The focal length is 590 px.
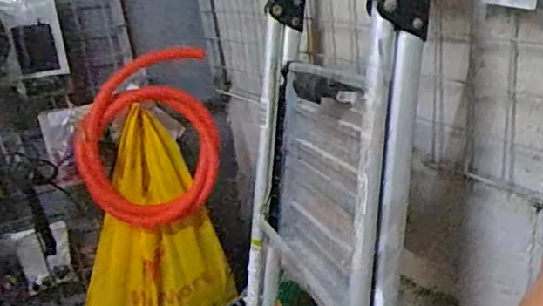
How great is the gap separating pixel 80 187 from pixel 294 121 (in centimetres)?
46.1

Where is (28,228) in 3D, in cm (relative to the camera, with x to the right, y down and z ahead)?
(-43.2, 13.6, 105.3)

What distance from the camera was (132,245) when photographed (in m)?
1.096

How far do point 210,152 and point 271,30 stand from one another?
0.327 metres

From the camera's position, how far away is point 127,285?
108.1 centimetres

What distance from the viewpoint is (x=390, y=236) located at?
572 mm

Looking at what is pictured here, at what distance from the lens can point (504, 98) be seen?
0.655 metres

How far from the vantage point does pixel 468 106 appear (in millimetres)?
711

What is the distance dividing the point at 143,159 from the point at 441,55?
1.935 feet

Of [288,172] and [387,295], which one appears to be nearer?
[387,295]

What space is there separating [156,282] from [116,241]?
0.106m

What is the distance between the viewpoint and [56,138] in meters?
1.059

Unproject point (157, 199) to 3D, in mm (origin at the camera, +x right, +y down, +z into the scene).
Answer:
(-215, 88, 1119)

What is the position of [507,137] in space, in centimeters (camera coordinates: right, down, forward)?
(26.3, -1.7, 66.0)

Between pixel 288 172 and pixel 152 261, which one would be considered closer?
pixel 288 172

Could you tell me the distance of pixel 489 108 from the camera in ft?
2.219

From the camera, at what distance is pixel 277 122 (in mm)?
882

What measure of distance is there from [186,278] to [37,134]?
0.375 m

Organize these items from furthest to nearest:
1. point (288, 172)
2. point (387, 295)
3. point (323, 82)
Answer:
point (288, 172) → point (323, 82) → point (387, 295)

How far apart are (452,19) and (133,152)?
0.613m

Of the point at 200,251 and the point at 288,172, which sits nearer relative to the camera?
the point at 288,172

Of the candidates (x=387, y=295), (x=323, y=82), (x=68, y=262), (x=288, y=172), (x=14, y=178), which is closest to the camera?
(x=387, y=295)

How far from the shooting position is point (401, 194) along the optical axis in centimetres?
57.4
